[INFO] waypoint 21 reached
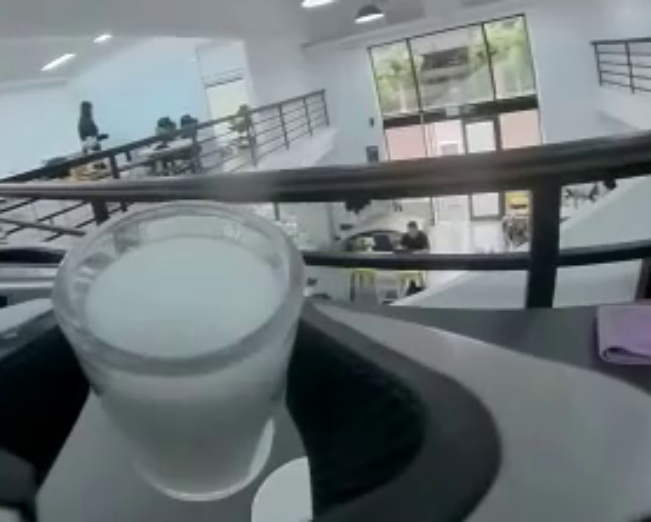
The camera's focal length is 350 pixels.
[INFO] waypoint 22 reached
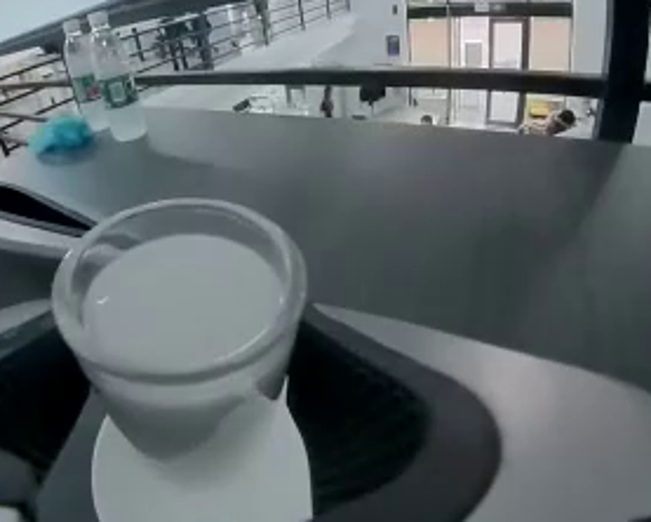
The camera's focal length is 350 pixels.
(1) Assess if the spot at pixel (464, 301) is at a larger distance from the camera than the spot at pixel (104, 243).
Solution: Yes.
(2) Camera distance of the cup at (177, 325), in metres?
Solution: 0.07
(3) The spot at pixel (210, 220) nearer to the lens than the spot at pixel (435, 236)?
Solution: Yes.
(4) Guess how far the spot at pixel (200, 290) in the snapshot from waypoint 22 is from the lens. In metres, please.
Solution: 0.08
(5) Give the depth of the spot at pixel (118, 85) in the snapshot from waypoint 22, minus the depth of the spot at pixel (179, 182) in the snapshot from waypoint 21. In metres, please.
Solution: -0.57
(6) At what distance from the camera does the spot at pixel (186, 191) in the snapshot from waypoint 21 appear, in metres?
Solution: 1.03
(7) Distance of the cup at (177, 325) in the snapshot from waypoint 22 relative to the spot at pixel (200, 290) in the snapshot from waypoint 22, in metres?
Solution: 0.01
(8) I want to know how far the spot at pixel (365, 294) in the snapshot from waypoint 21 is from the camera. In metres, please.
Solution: 6.68
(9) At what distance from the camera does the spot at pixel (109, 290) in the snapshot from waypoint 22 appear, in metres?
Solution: 0.07
